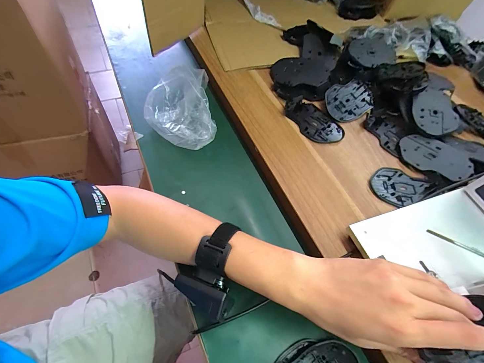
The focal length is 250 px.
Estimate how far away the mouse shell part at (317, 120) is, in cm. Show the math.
Opposite edges: (286, 101), (338, 142)
Actual span: about 12.0 cm
Span in pixels = sqrt((338 - 286)^2 + (142 - 101)^2) = 66 px
Distance from the camera = focal length * actual span / span in pixels = 250 * 12.0 / 66 = 45.5 cm
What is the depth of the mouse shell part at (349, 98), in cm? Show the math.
Opposite edges: (324, 101), (373, 101)
Actual span: about 9.4 cm
Span in pixels = 373 - 324 = 49 px
Distance from the camera = focal length * actual span / span in pixels = 250 * 9.4 / 49 = 48.0 cm
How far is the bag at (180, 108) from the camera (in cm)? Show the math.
Opposite edges: (183, 65), (183, 148)
Actual span: about 14.0 cm
Span in pixels = 148 - 65 = 83 px
Distance from the camera = focal length * actual span / span in pixels = 250 * 14.0 / 83 = 42.2 cm
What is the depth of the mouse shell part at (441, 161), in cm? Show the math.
Opposite edges: (398, 146), (474, 171)
Actual span: about 13.5 cm
Span in pixels = sqrt((474 - 398)^2 + (171 - 146)^2) = 80 px
Distance from the camera = focal length * actual span / span in pixels = 250 * 13.5 / 80 = 42.2 cm
